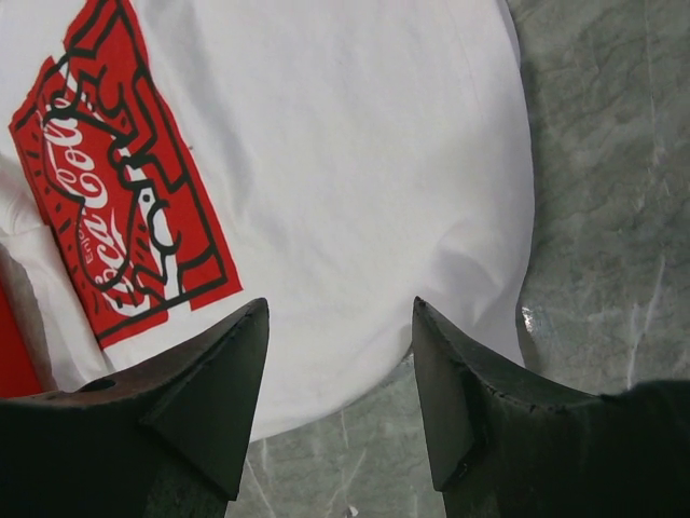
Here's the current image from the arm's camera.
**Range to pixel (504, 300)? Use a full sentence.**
Pixel (504, 300) appears at a camera distance of 201 millimetres.

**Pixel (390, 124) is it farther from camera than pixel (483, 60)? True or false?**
true

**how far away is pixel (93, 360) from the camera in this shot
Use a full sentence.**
The range from the camera to pixel (93, 360) is 431 millimetres.

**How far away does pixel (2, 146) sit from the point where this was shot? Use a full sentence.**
Looking through the camera, pixel (2, 146) is about 462 millimetres away.

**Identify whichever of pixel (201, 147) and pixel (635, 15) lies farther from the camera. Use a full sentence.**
In this photo, of pixel (201, 147) and pixel (635, 15), the more distant one is pixel (201, 147).

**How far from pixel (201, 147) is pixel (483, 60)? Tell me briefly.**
Straight-line distance, pixel (483, 60) to pixel (201, 147): 196 millimetres.

